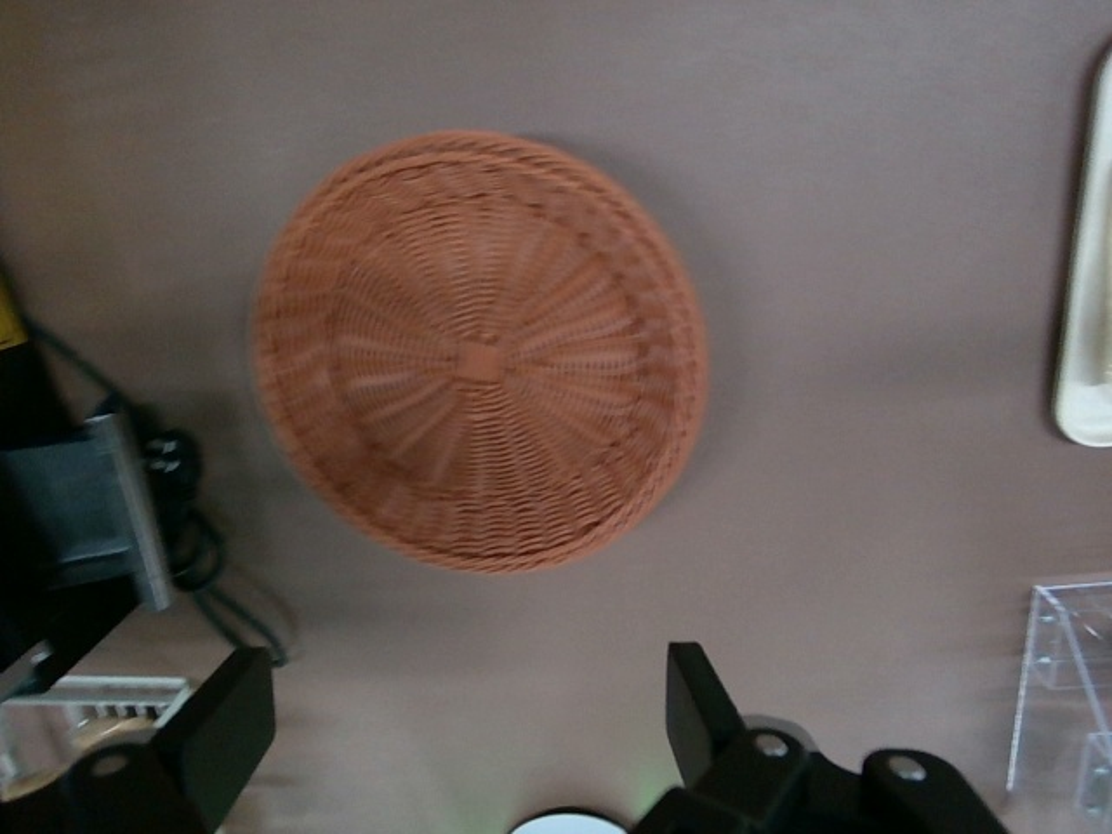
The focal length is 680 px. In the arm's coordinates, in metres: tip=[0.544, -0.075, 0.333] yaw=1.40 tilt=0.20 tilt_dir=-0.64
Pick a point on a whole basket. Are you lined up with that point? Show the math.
Whole basket: at (478, 348)
Spot straight below the gripper: (582, 345)
Offset right in the picture ~ -0.073 m
Offset up in the picture ~ -0.002 m
Picture right, in the arm's axes = (cos(yaw), sin(yaw)) = (cos(1.40), sin(1.40)) = (0.170, 0.985)
Picture up, in the arm's axes = (-sin(yaw), cos(yaw)) = (-0.985, 0.170)
Move = offset right * picture right + offset up * picture up = -0.073 * (0.170, 0.985) + (-0.002) * (-0.985, 0.170) = (-0.010, -0.072) m
Target = tip + move = (0.544, -0.075) + (-0.010, -0.072) = (0.534, -0.147) m
Length of the move = sqrt((-0.010)**2 + (-0.072)**2) = 0.073 m
Lined up (within 0.02 m)? 0.073 >= 0.02, so no
